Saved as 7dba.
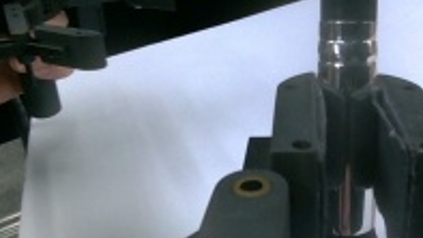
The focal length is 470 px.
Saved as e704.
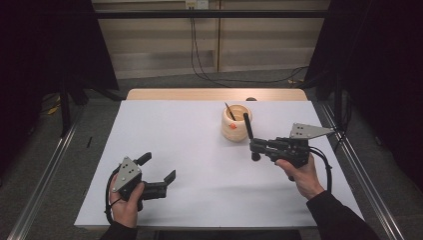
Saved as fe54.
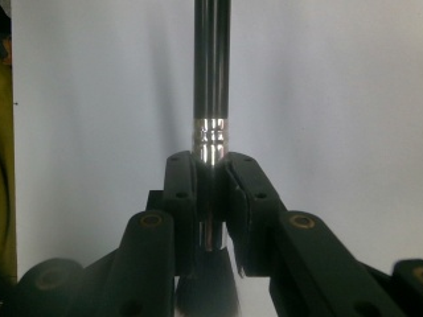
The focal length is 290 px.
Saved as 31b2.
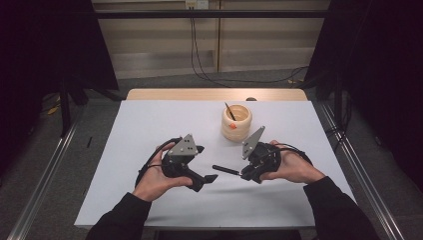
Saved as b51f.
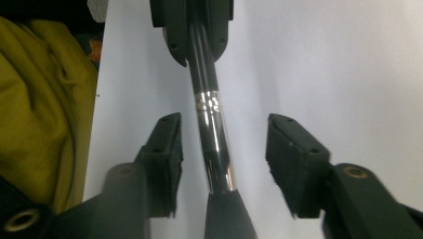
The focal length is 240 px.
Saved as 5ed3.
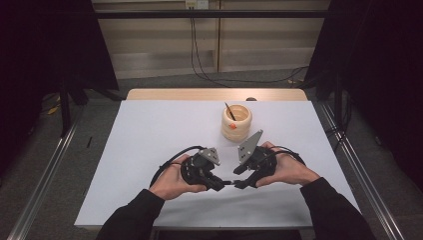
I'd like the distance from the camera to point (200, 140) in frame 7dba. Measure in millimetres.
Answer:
399 millimeters or so.
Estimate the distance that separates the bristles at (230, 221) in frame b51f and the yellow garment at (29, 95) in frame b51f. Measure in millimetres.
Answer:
261 millimeters or so.
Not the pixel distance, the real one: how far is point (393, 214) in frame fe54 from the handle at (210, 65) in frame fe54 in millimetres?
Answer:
It's about 158 millimeters.
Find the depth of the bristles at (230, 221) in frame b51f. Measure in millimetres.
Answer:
87 millimeters, roughly.
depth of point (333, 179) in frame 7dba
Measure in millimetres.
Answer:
Estimated at 89 millimeters.
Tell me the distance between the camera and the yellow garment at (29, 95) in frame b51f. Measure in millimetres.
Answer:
Its depth is about 242 millimeters.
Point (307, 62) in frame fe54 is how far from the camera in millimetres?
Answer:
190 millimeters.
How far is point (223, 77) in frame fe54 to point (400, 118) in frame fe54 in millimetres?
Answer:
Roughly 154 millimeters in a straight line.
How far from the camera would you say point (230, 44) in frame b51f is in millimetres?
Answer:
Close to 200 millimeters.
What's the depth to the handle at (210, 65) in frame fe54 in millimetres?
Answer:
78 millimeters from the camera.
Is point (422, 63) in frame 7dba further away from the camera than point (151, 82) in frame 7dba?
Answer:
No.
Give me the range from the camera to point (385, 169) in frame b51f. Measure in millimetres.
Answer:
Estimated at 174 millimeters.
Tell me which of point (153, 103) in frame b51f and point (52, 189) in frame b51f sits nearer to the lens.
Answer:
It's point (153, 103) in frame b51f.
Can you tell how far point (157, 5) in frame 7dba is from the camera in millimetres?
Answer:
I'd estimate 361 millimeters.
